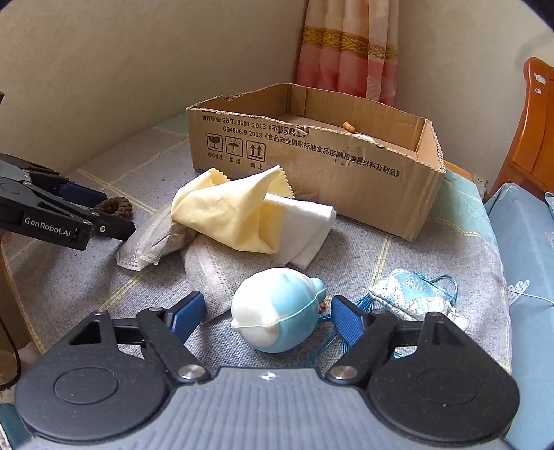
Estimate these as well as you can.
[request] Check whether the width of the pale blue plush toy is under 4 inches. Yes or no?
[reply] yes
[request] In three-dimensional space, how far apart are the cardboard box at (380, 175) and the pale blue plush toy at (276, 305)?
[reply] 5.5 inches
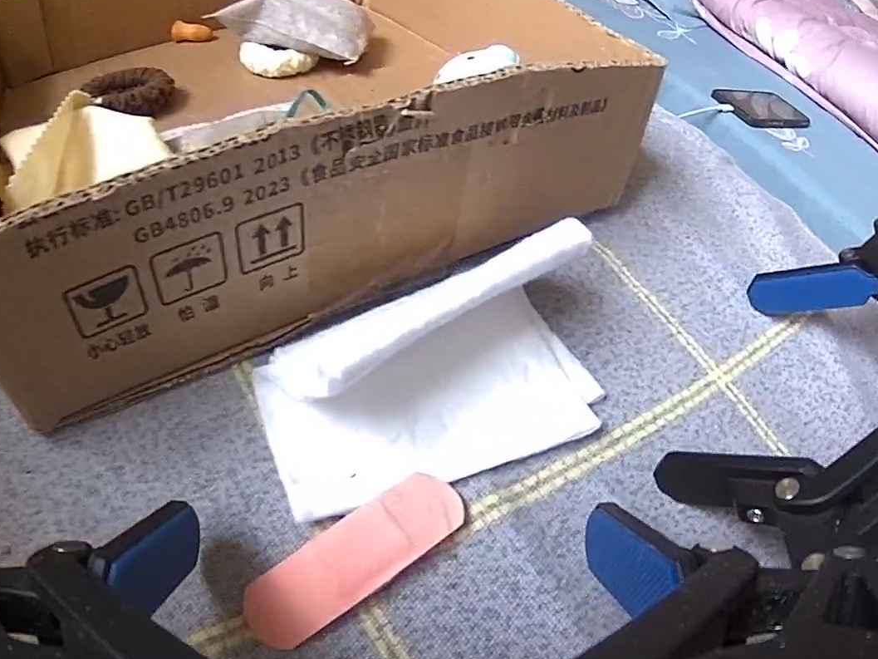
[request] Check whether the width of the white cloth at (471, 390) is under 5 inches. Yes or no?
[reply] yes
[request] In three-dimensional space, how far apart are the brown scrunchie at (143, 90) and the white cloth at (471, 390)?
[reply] 7.8 inches
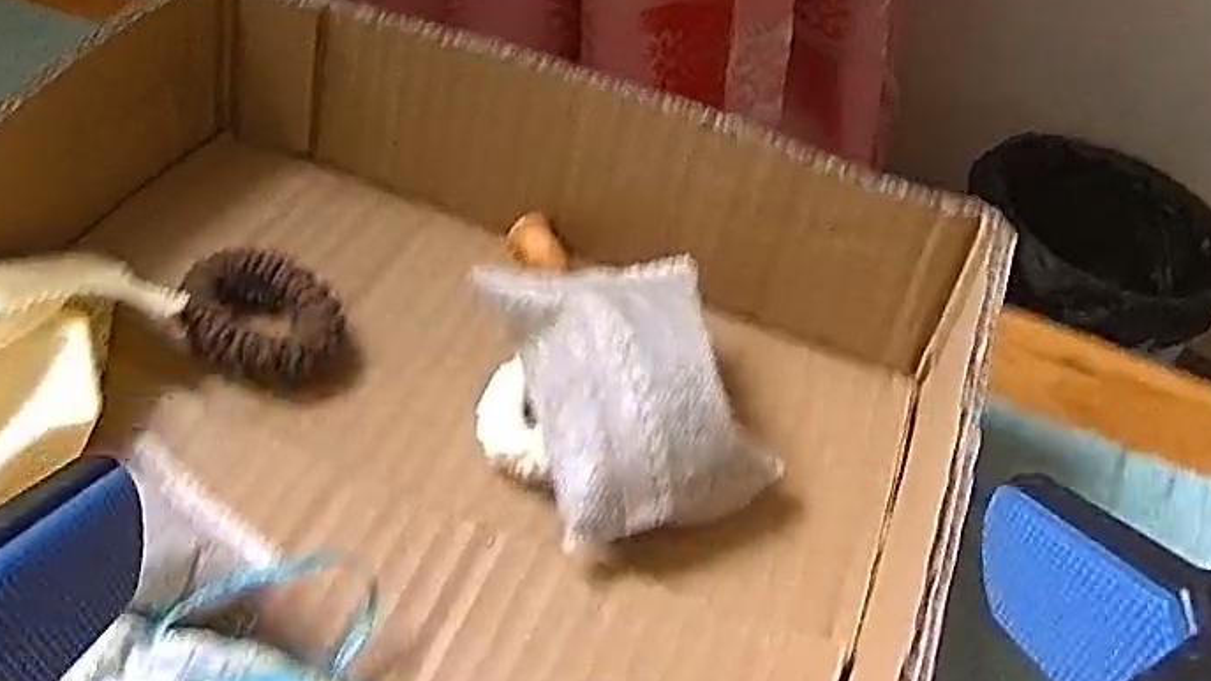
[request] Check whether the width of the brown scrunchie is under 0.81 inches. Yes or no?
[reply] no
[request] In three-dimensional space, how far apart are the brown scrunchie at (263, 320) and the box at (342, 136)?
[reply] 3.4 inches
